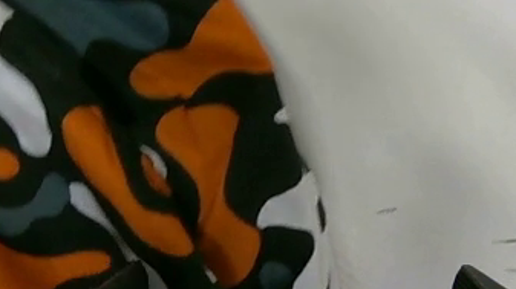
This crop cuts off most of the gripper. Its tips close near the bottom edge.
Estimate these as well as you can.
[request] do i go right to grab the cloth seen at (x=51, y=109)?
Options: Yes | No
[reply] No
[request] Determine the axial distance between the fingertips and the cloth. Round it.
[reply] 3 cm
